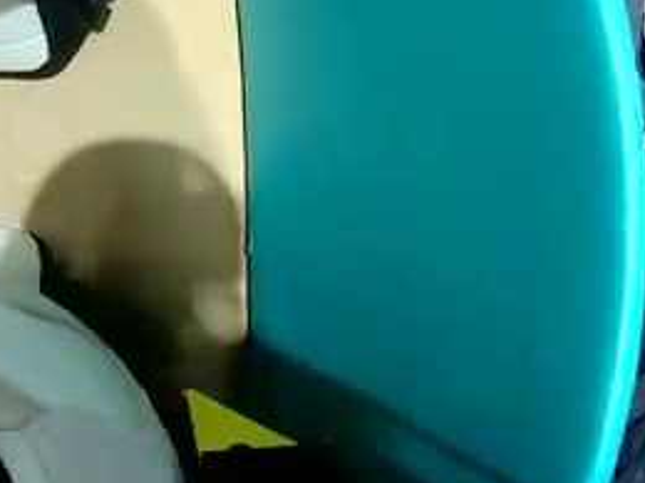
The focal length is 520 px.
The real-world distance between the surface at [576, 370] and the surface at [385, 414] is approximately 4.9 cm.
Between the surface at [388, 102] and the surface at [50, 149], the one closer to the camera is the surface at [388, 102].
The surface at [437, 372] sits 8.7 cm from the camera.
